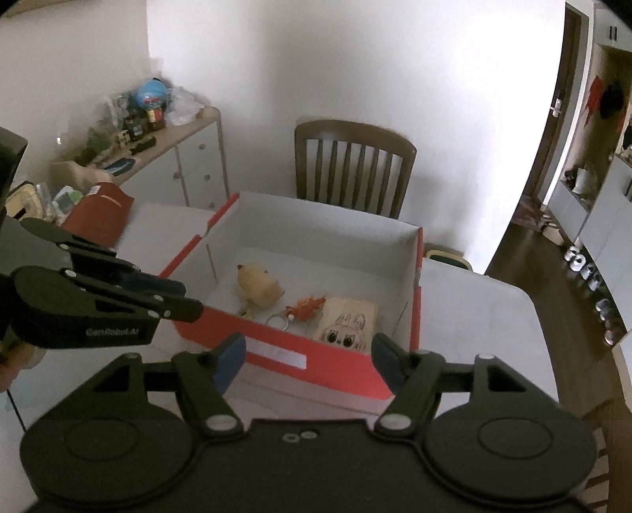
Question: Farther one, the point at (461, 167) or the point at (482, 101)?
Answer: point at (461, 167)

Question: Give me the range from the camera to the point at (555, 191). Measure in mm.
Answer: 1988

Question: Please report the distance between the lens and the point at (190, 488). Measure in mm.
Answer: 36

